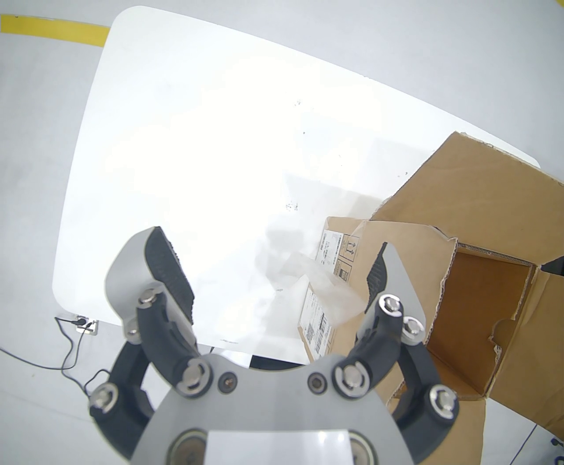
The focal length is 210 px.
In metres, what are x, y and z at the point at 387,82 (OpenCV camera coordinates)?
(0.566, -0.754, 1.001)

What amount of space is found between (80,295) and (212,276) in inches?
10.19

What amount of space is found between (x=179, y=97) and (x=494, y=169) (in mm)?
450

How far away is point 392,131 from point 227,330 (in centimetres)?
51.8

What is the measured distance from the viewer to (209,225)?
0.39 metres

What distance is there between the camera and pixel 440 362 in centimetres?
39.7

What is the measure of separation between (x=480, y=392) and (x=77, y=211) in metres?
0.78

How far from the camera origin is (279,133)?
387 millimetres

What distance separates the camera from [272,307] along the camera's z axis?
423 mm

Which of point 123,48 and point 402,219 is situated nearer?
point 402,219

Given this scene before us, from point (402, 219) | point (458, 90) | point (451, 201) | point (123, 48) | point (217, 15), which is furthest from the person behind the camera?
point (458, 90)

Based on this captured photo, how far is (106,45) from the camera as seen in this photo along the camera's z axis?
340 millimetres

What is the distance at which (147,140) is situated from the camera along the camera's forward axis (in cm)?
36.6

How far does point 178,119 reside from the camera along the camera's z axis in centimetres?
36.8

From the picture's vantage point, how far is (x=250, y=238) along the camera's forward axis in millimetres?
404

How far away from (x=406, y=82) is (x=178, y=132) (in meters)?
1.21

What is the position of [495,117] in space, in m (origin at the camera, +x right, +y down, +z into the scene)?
(1.281, -0.677, 1.094)

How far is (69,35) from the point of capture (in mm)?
827

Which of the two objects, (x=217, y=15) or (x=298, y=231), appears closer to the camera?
(x=298, y=231)

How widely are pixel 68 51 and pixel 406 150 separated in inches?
57.19

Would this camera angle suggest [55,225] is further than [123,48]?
Yes

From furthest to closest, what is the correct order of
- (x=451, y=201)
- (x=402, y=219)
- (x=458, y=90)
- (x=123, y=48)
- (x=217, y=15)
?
(x=458, y=90), (x=217, y=15), (x=123, y=48), (x=402, y=219), (x=451, y=201)

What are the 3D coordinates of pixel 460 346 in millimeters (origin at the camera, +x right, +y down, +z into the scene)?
(354, 214, 373)
